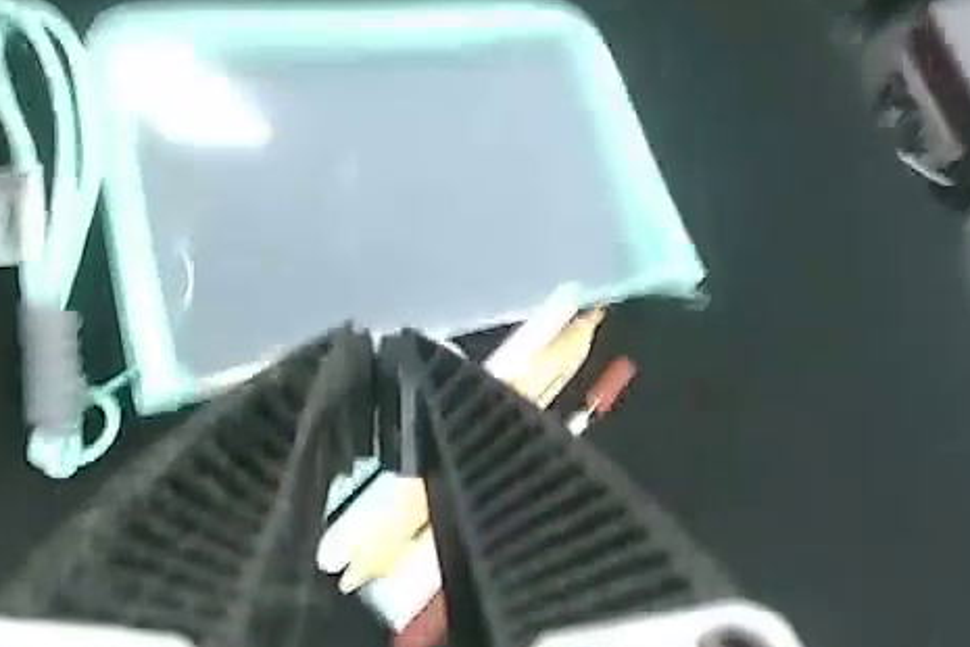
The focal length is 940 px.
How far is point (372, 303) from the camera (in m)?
0.357
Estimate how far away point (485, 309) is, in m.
0.380
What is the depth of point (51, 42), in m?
0.318
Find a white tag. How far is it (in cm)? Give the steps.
Location: (9, 236)
Endpoints: (10, 168), (10, 264)
Span in pixels = 264 - 168 = 96 px
Physical span: about 3.1 cm
Depth = focal length * physical span / span in pixels = 940 * 3.1 / 96 = 30.4 cm
